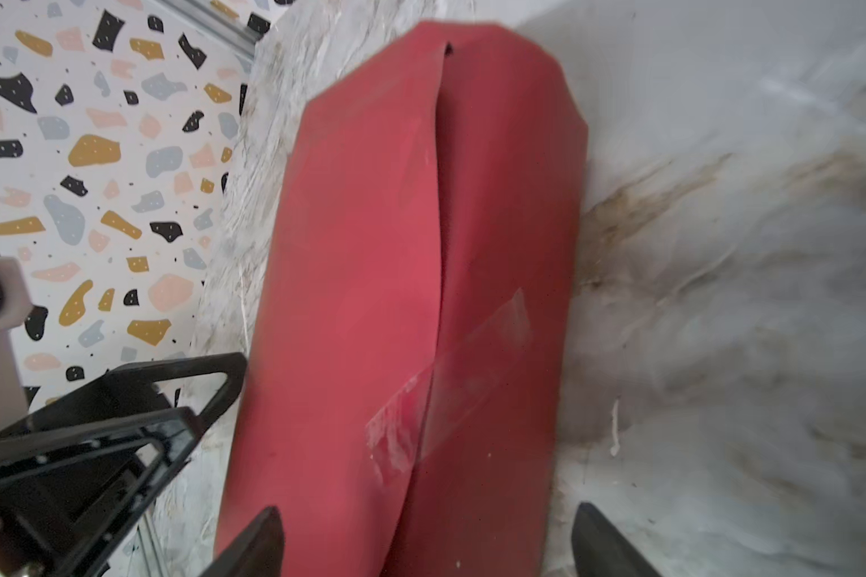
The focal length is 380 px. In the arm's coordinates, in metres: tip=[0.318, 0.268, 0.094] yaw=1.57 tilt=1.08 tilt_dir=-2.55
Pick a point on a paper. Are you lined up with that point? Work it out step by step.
Paper: pixel (409, 266)
Spot straight below the gripper: (453, 518)
Gap right in the picture ≈ 0.002 m
Gap up in the picture ≈ 0.063 m
Picture right, in the arm's axes = (cos(yaw), sin(yaw)) = (cos(1.57), sin(1.57)) = (0.001, 1.000)
Picture up, in the arm's axes = (-sin(yaw), cos(yaw)) = (-1.000, 0.001)
Move = gap right · picture right + gap up · picture up = 0.002 · (0.001, 1.000) + 0.063 · (-1.000, 0.001) = (-0.063, 0.002) m
New position = tip + move = (0.318, 0.268) + (-0.063, 0.002) = (0.255, 0.270) m
Distance to move = √((-0.063)² + 0.002²) = 0.063 m
Lined up (within 0.02 m)? 0.063 ≥ 0.02, so no
